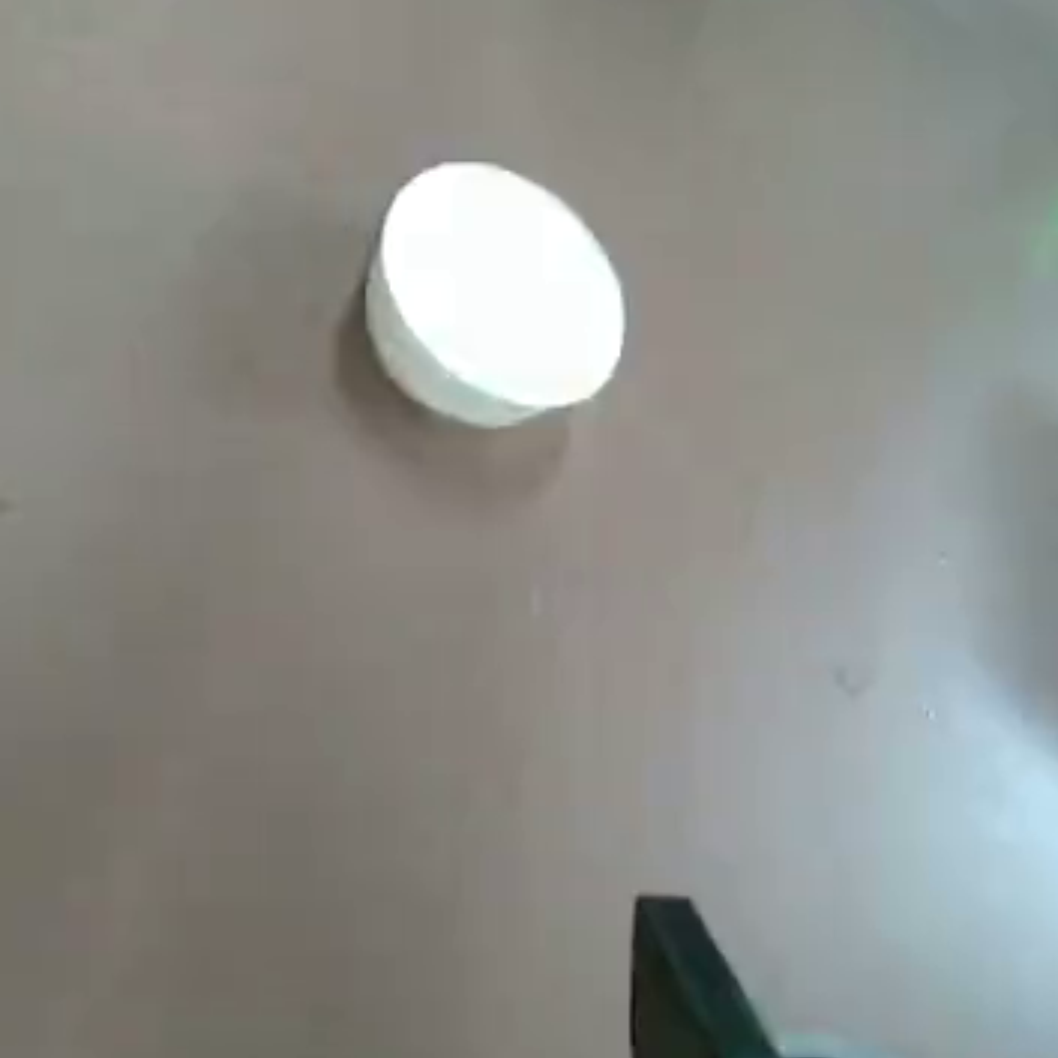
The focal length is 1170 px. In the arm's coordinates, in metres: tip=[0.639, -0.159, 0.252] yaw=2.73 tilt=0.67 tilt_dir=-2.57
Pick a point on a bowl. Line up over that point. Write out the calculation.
Bowl: pixel (499, 295)
Spot straight below the gripper: (29, 987)
Offset right in the image ≈ 0.164 m
Offset up in the image ≈ 0.287 m
Image right, in the arm's axes = (cos(yaw), sin(yaw)) = (cos(2.73), sin(2.73)) = (-0.916, 0.400)
Image up, in the arm's axes = (-sin(yaw), cos(yaw)) = (-0.400, -0.916)
Move = offset right × image right + offset up × image up = 0.164 × (-0.916, 0.400) + 0.287 × (-0.400, -0.916) = (-0.265, -0.197) m
New position = tip + move = (0.639, -0.159) + (-0.265, -0.197) = (0.374, -0.356) m
Length of the move = √((-0.265)² + (-0.197)²) = 0.330 m
Lined up already (within 0.02 m)? 0.330 ≥ 0.02, so no
